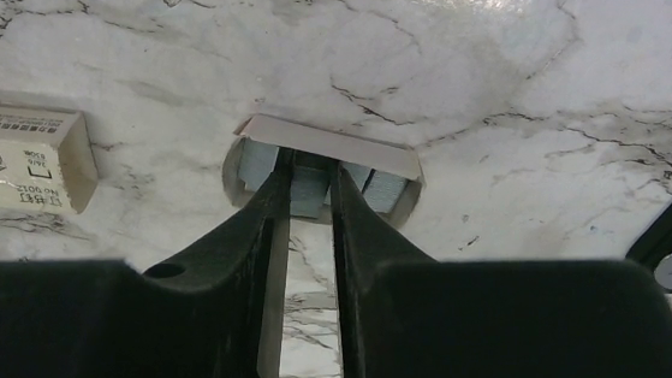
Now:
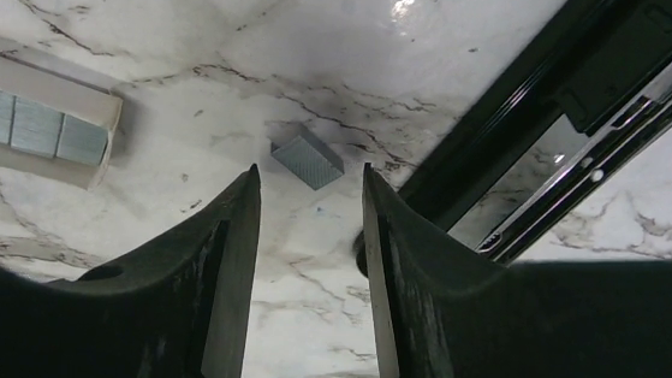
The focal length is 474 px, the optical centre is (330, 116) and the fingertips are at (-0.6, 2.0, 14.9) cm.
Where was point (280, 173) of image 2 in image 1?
[556, 200]
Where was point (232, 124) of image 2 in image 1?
[514, 162]
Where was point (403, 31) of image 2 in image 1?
out of view
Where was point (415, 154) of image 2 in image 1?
out of view
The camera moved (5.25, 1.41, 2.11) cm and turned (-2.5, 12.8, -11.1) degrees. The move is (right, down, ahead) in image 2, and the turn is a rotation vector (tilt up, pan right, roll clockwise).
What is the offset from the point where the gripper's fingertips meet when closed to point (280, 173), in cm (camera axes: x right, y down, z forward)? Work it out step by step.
In image 1: (556, 200)
Lens distortion: small
Without the rotation = (556, 200) rotated by (2.5, -12.8, 11.1) degrees = (420, 202)
Disparity in x = 420 - 280 = 140 px
Pixels from centre = 420 - 330 = 90 px
Depth = (focal length * move right - pixels from centre * move ahead) / disparity = (474 * 5.25 - 90 * 2.11) / 140 = (2488.5 - 189.9) / 140 = 2298.6 / 140 = 16.4 cm
Right of the camera = (x - centre x) * depth / focal length = (280 - 330) * 16.4 / 474 = -1.7 cm
Down from the camera = (y - centre y) * depth / focal length = (173 - 116) * 16.4 / 474 = 2.0 cm
From the fingertips = (right, down, depth) - fingertips = (-1.7, 2.0, 16.4) - (-0.6, 2.0, 14.9) = (-1.1, 0.0, 1.5) cm
Is that point where the fingertips would close? maybe
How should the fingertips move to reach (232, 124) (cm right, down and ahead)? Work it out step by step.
In image 1: (514, 162)
Lens distortion: small
Without the rotation = (514, 162) rotated by (2.5, -12.8, 11.1) degrees = (391, 162)
Disparity in x = 391 - 232 = 159 px
Pixels from centre = 391 - 330 = 61 px
Depth = (focal length * move right - pixels from centre * move ahead) / disparity = (474 * 5.25 - 61 * 2.11) / 159 = (2488.5 - 128.71) / 159 = 2359.79 / 159 = 14.8 cm
Right of the camera = (x - centre x) * depth / focal length = (232 - 330) * 14.8 / 474 = -3.1 cm
Down from the camera = (y - centre y) * depth / focal length = (124 - 116) * 14.8 / 474 = 0.2 cm
From the fingertips = (right, down, depth) - fingertips = (-3.1, 0.2, 14.8) - (-0.6, 2.0, 14.9) = (-2.5, -1.8, -0.1) cm
Is that point where the fingertips would close? maybe
